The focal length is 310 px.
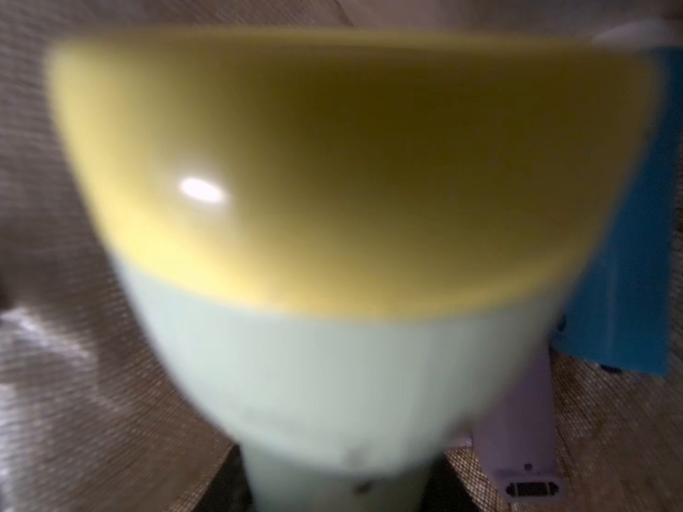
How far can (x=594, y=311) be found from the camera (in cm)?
11.5

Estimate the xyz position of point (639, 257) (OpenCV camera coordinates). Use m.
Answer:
(0.103, 0.000, 0.108)

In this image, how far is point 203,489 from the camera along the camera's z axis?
0.065 metres

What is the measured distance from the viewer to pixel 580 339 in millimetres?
120

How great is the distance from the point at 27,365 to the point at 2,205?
0.035m

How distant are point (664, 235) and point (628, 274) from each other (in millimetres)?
16

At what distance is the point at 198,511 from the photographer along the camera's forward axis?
0.061m

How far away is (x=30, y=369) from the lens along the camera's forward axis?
0.074 metres

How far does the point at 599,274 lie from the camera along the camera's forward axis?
0.113 meters

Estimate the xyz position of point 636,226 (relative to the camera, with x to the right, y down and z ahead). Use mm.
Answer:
(102, -10, 109)

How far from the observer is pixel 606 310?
0.112m

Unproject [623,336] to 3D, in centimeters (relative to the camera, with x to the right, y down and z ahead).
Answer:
(9.9, 2.6, 11.0)

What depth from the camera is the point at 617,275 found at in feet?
0.362

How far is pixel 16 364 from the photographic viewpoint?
7.1 centimetres
